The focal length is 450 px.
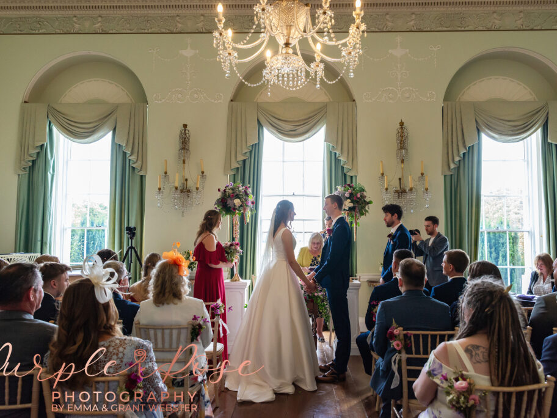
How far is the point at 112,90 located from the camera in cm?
698

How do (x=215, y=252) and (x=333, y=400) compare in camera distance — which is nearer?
(x=333, y=400)

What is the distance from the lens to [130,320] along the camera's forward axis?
3.12 meters

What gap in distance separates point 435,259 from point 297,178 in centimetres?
252

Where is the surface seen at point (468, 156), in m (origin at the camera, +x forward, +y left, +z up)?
(6.59, -2.82, 0.77)

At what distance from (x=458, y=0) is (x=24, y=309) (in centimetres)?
663

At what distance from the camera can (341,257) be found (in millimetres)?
4337

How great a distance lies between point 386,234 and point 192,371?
13.3 feet

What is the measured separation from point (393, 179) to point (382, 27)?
2.25 m

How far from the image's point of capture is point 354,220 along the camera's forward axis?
5.89 metres

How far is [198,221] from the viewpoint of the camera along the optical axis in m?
6.43

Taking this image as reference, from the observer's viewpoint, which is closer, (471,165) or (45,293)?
(45,293)

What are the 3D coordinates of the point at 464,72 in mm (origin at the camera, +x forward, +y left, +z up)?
(6751, -2826, 2074)

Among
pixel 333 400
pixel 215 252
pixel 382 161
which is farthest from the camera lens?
pixel 382 161

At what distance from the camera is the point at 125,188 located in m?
6.78

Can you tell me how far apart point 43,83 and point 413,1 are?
572 centimetres

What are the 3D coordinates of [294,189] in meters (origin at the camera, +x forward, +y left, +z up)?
(7.04, -0.26, 0.30)

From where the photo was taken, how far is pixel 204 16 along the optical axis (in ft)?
21.6

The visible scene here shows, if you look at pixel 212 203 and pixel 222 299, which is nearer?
pixel 222 299

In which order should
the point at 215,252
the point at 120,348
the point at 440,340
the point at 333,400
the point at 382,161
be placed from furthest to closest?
the point at 382,161, the point at 215,252, the point at 333,400, the point at 440,340, the point at 120,348

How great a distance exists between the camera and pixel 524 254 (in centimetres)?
679

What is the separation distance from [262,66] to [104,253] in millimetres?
3942

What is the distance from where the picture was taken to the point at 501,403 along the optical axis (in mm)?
1759
